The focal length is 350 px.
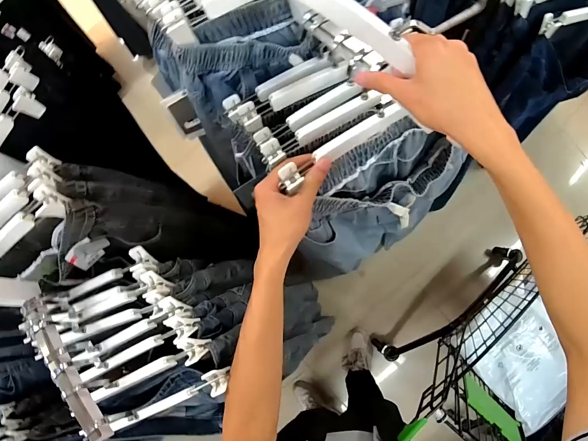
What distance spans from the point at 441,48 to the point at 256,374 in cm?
39.7

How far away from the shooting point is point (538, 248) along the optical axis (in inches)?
9.69

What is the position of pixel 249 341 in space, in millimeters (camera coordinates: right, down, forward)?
(-56, 147, 408)

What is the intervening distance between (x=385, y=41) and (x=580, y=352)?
0.34m

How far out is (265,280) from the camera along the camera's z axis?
42.2cm

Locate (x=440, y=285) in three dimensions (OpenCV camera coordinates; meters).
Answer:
(0.653, 0.287, 1.455)

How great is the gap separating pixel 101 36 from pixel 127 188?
2214mm

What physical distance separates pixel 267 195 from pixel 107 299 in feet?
0.89

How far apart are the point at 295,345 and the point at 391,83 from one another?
0.53 m

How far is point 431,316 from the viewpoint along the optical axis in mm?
1384

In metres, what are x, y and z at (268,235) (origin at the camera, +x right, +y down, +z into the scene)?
(-0.031, 0.018, 0.426)

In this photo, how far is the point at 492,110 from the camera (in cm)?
24.1

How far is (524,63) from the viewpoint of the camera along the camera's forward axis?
1.745 ft

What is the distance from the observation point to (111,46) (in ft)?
6.29

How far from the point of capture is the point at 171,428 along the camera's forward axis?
1.824ft

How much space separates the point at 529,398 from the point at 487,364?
189 mm

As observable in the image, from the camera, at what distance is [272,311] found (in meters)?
0.42

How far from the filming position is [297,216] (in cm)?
42.1
